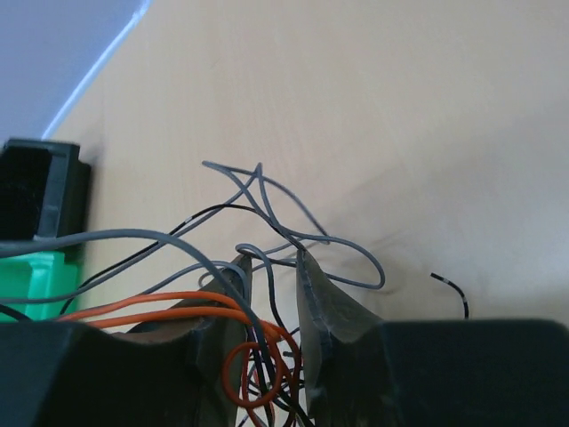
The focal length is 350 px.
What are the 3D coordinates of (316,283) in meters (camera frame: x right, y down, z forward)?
(0.009, 0.020, 0.105)

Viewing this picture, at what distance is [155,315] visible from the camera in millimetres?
83

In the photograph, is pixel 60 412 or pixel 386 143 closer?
pixel 60 412

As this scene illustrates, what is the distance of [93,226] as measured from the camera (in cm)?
37.4

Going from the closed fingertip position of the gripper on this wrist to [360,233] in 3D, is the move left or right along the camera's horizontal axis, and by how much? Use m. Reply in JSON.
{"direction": "right", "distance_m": 0.042}

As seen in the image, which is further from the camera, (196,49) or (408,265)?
(196,49)

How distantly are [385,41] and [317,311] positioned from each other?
163 mm

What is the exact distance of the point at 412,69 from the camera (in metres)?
0.175

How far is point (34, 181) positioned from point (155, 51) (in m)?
0.250

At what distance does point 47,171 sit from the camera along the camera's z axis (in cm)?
42.7

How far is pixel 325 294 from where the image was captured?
9.7 centimetres

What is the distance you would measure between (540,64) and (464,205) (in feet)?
0.208

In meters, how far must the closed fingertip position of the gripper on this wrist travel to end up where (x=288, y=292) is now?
0.052

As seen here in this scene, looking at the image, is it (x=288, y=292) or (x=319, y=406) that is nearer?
(x=319, y=406)

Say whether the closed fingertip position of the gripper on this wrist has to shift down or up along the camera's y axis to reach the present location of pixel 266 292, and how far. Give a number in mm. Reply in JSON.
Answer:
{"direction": "down", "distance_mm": 25}

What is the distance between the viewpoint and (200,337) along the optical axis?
0.067m

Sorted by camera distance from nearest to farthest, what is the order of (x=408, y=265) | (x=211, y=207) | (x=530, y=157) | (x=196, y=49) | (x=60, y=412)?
(x=60, y=412), (x=530, y=157), (x=408, y=265), (x=211, y=207), (x=196, y=49)

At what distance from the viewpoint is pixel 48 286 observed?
1.107 feet

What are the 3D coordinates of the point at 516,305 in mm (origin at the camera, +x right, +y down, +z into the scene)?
(86, 33, 129)

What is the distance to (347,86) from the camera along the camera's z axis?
19.9cm

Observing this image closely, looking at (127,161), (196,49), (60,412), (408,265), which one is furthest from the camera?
(127,161)

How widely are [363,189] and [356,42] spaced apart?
8.9 centimetres

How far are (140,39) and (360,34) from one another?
0.302 meters

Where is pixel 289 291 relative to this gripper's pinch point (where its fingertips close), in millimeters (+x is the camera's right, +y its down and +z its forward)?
(7, 23, 46)

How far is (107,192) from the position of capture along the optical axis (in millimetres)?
370

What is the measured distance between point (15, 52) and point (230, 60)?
362 millimetres

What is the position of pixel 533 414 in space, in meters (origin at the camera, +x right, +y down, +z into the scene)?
(0.020, 0.016, 0.028)
